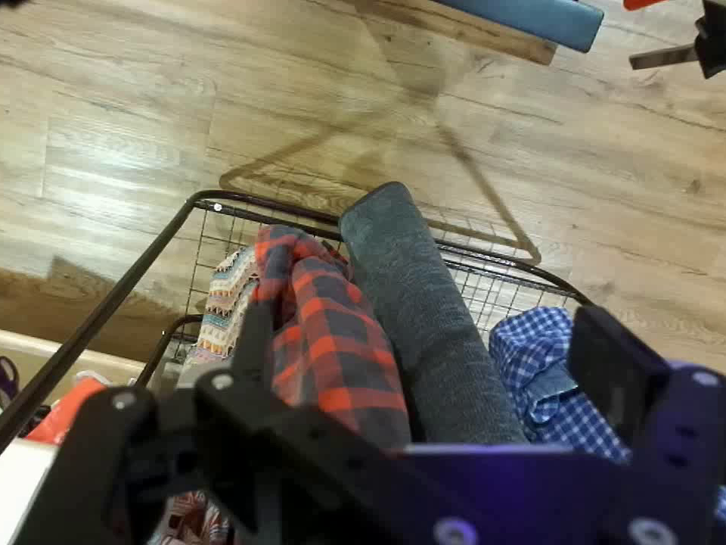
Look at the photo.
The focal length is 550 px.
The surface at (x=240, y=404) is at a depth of 11 cm.
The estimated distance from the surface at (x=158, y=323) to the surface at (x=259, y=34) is 71 cm.
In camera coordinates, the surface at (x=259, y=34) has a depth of 115 cm.
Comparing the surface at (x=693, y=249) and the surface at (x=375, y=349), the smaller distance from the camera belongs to the surface at (x=375, y=349).
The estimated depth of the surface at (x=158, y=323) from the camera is 133 cm.
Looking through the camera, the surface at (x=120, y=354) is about 134 cm away.
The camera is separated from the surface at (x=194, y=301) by 132 cm.
